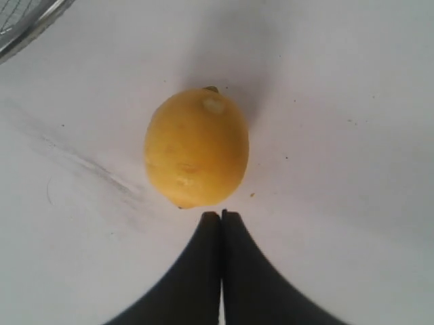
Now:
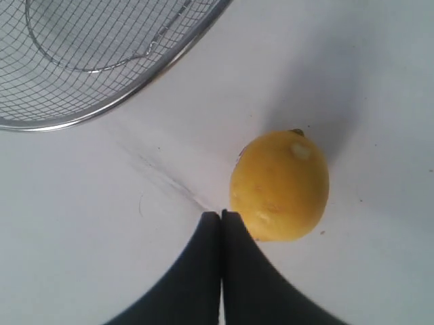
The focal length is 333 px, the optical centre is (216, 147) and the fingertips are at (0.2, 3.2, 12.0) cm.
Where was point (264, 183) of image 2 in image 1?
[176, 142]
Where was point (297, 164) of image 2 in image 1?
[210, 119]
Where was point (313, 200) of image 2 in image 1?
[230, 154]
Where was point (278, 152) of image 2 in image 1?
[189, 107]
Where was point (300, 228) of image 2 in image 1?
[220, 187]
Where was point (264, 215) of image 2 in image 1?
[181, 177]
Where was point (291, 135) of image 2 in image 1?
[204, 91]
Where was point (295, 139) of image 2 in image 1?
[207, 94]
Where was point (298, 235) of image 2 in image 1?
[222, 196]
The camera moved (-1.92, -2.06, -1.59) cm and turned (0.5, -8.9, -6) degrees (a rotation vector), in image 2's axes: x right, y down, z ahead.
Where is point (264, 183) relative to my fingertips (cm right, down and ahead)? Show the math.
Same point in image 1: (176, 142)
Lens distortion: small
With the camera's turn undone = (176, 142) rotated by (-0.5, 8.9, 6) degrees = (228, 144)
Parallax in y = 144 - 183 = -39 px
Pixels from centre = 144 - 147 = -3 px
Depth = (focal length × move down - pixels from centre × move ahead) / parallax = (333 × (-2.06) - (-3) × (-1.59)) / (-39) = (-685.98 - 4.77) / (-39) = -690.75 / (-39) = 17.7 cm
Right of the camera = (x - centre x) × depth / focal length = (264 - 216) × 17.7 / 333 = 2.6 cm
Down from the camera = (y - centre y) × depth / focal length = (183 - 147) × 17.7 / 333 = 1.9 cm
From the fingertips = (right, down, depth) - fingertips = (2.6, 1.9, 17.7) - (0.2, 3.2, 12.0) = (2.4, -1.3, 5.7) cm
If I closed now, would that point be between the fingertips? no
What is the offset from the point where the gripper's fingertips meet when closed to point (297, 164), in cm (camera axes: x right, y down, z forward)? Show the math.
Same point in image 1: (210, 119)
Lens distortion: small
With the camera's turn undone = (210, 119) rotated by (-0.5, 8.9, 6) degrees = (265, 124)
Parallax in y = 124 - 164 = -40 px
Pixels from centre = 124 - 147 = -23 px
Depth = (focal length × move down - pixels from centre × move ahead) / parallax = (333 × (-2.06) - (-23) × (-1.59)) / (-40) = (-685.98 - 36.57) / (-40) = -722.55 / (-40) = 18.1 cm
Right of the camera = (x - centre x) × depth / focal length = (297 - 216) × 18.1 / 333 = 4.4 cm
Down from the camera = (y - centre y) × depth / focal length = (164 - 147) × 18.1 / 333 = 0.9 cm
From the fingertips = (right, down, depth) - fingertips = (4.4, 0.9, 18.1) - (0.2, 3.2, 12.0) = (4.2, -2.3, 6.1) cm
If I closed now, would that point be between the fingertips? no
